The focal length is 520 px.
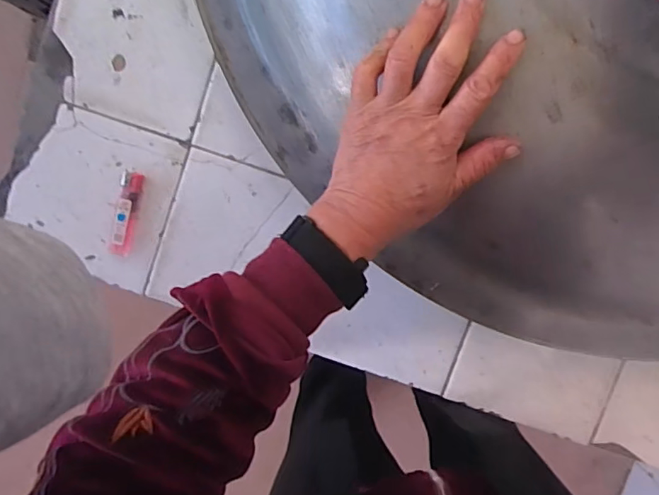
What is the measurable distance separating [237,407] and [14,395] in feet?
0.65

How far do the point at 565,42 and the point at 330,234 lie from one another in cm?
18.4

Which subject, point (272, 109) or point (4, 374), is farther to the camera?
point (272, 109)

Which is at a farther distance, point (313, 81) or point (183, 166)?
point (183, 166)

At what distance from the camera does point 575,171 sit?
33.1cm

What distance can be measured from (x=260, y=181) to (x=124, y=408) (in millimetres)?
258

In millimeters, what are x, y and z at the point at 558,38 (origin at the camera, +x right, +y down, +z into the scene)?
(139, -127, 307)

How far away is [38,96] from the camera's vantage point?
0.48m

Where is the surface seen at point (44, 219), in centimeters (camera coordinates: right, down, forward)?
(-26.7, -2.7, 49.6)

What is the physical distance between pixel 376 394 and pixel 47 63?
0.84 metres

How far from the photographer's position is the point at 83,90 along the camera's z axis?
18.98 inches

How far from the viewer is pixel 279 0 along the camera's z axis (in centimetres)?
36.6

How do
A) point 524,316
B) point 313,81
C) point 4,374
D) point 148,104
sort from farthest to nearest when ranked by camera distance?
1. point 148,104
2. point 524,316
3. point 313,81
4. point 4,374

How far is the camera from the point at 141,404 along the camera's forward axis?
27.3 cm

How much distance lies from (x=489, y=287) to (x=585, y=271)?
7.0cm

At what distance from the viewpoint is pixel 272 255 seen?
1.042 feet

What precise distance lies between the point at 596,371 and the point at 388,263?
0.796ft

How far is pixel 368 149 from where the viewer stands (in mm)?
322

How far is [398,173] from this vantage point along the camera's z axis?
31.2cm

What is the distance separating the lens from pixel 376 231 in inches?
12.46

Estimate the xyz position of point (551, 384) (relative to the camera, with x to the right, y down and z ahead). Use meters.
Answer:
(0.214, 0.131, 0.494)

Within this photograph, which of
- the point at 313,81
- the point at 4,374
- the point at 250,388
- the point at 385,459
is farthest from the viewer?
the point at 385,459

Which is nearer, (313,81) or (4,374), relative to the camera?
(4,374)
